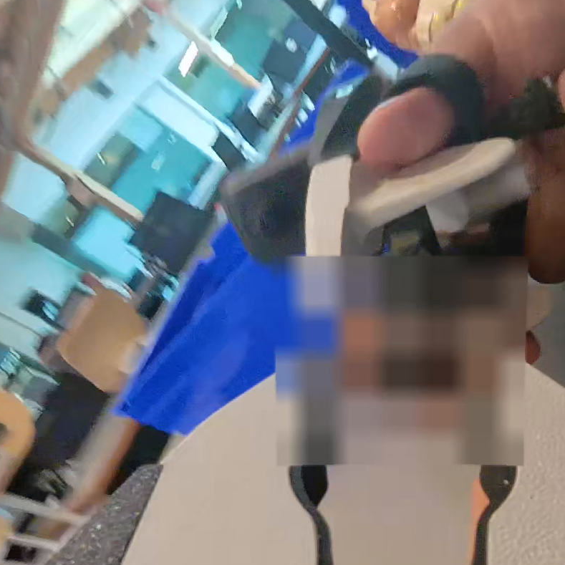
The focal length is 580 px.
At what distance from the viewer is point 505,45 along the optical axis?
201 millimetres

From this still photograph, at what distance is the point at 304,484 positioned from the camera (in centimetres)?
9.5

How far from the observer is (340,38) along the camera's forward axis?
5.451 feet

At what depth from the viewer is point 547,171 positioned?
7.08 inches

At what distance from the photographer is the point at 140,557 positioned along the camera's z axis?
76 mm

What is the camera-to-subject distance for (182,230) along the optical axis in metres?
3.60

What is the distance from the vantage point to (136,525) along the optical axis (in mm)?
82

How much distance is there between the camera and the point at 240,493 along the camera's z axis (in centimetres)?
8.5
